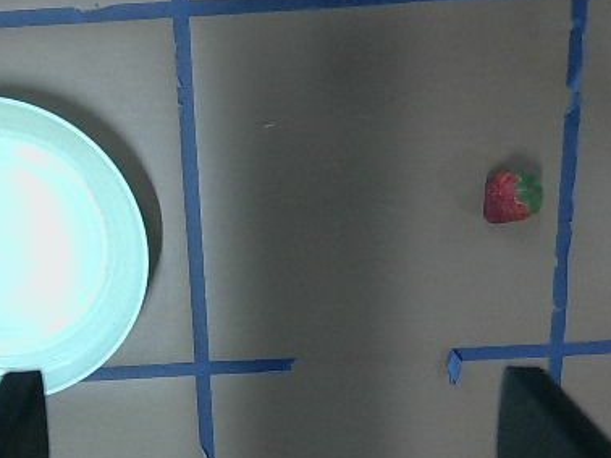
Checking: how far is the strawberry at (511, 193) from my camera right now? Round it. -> 45 cm
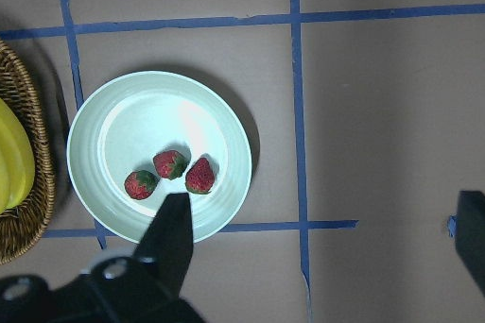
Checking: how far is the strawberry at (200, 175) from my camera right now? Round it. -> 47 cm
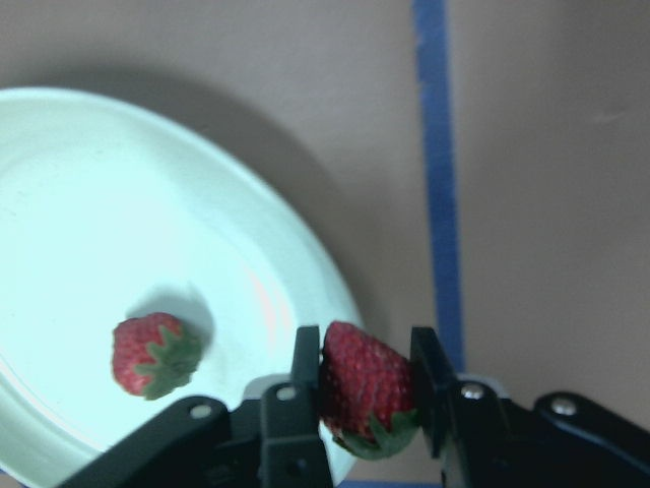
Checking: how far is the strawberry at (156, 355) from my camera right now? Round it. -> 19 cm
